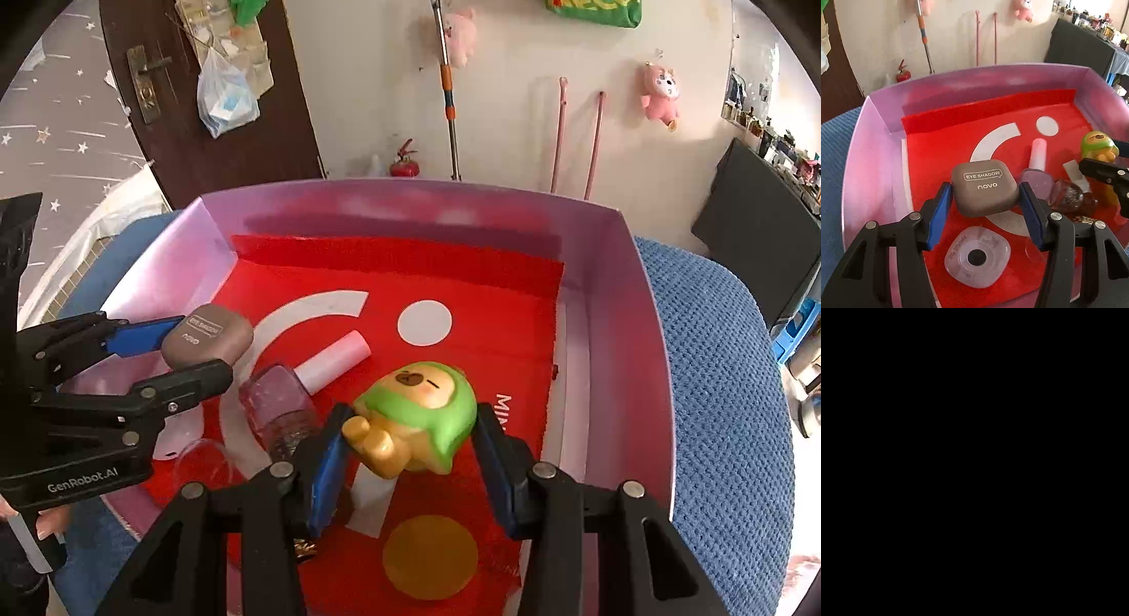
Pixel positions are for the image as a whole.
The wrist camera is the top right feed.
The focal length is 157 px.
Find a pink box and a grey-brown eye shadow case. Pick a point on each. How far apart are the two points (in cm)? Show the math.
Pink box: pixel (867, 162), depth ≈ 10.9 cm
Grey-brown eye shadow case: pixel (983, 184), depth ≈ 10.7 cm
Offset across the image ≈ 10.3 cm
Depth offset = 10.9 - 10.7 = 0.2 cm
Distance = √(offset across the image² + depth offset²) = √(10.3² + 0.2²) = 10.3 cm
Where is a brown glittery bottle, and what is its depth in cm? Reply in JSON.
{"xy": [1069, 194], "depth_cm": 12.1}
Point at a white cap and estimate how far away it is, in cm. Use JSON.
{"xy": [1037, 156], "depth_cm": 15.4}
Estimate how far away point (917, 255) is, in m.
0.048
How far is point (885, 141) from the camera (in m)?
0.154
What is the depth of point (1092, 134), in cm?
13.4
